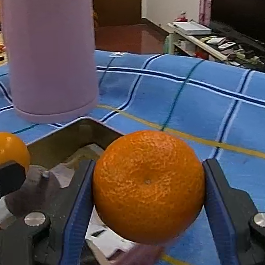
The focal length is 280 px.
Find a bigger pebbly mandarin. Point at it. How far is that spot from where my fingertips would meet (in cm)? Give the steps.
Where the fingertips would meet: at (149, 170), depth ~ 12.9 cm
Bigger pebbly mandarin: at (148, 193), depth ~ 9.5 cm
Forward = object depth - fingertip depth = 9.5 - 12.9 = -3.4 cm
Right of the fingertips ~ -0.1 cm
Down from the fingertips ~ -0.1 cm
Straight-line distance = sqrt(forward**2 + right**2 + down**2) = sqrt((-3.4)**2 + (-0.1)**2 + (-0.1)**2) = 3.4 cm
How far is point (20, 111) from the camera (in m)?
0.38
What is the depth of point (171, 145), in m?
0.11
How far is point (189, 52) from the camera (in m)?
2.27
